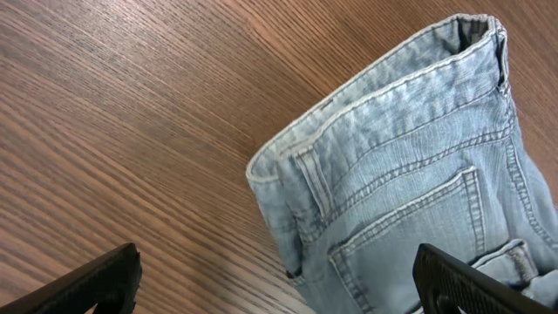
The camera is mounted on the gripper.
Along where the gripper points, the separation between its tips and the back pocket is 10.6 cm.
Relative to my fingers, the back pocket is on my right.
